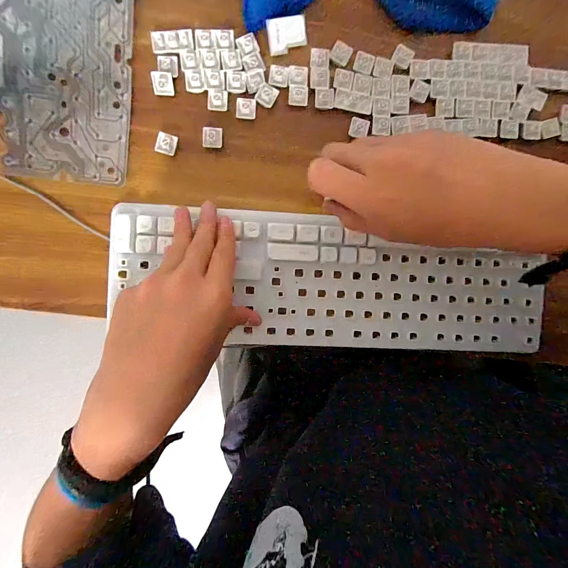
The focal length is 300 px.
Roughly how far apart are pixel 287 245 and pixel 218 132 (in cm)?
12.3

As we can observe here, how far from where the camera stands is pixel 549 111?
1.006ft

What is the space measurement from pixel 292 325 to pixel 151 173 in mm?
199

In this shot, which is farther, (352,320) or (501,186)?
(352,320)

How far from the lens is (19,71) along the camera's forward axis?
0.856ft

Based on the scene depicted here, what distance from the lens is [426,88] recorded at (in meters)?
0.292

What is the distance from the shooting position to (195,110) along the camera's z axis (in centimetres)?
28.3

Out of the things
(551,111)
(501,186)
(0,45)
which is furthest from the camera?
(551,111)

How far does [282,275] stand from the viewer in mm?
292

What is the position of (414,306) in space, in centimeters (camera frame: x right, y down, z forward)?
(13.1, 2.2, 30.1)

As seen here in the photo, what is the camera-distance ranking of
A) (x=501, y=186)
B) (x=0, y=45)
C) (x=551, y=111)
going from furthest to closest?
(x=551, y=111), (x=0, y=45), (x=501, y=186)

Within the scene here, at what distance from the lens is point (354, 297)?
298 millimetres

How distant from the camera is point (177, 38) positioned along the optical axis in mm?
274

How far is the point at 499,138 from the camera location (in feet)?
0.999

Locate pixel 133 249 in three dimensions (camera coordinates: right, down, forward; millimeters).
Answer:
(-139, -32, 278)

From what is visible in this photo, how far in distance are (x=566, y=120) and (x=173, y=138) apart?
1.295 feet

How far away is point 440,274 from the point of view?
11.90 inches

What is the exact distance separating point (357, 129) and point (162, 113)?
7.28 inches

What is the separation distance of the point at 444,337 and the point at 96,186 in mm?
370

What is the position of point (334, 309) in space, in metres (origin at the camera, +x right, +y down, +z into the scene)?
(0.050, 0.025, 0.297)

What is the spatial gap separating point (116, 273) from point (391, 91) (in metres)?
0.316

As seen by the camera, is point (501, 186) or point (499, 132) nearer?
point (501, 186)

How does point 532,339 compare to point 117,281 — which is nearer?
point 117,281
